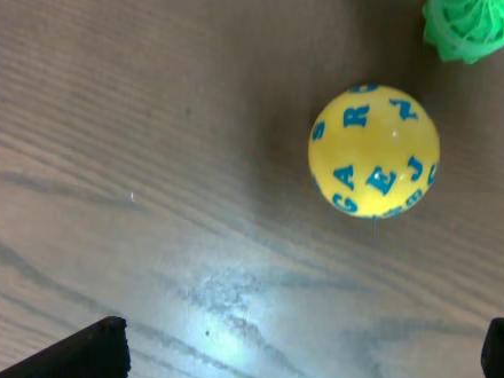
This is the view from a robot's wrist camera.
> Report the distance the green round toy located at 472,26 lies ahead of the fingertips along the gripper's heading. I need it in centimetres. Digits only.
14.8
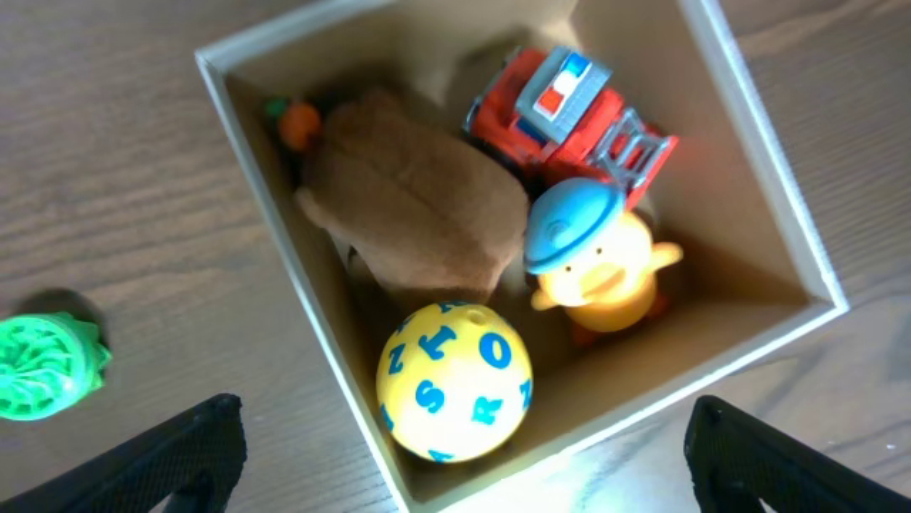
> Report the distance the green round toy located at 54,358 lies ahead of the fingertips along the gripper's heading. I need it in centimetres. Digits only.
11.0
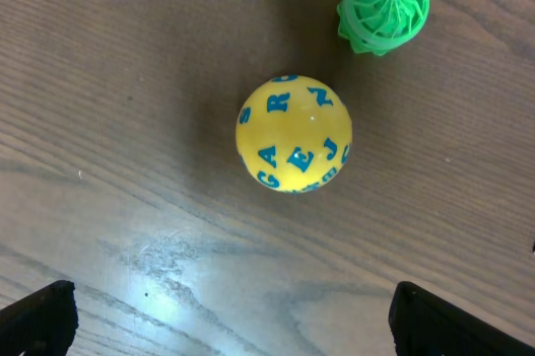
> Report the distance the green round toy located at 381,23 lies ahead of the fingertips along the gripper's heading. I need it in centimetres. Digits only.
14.8
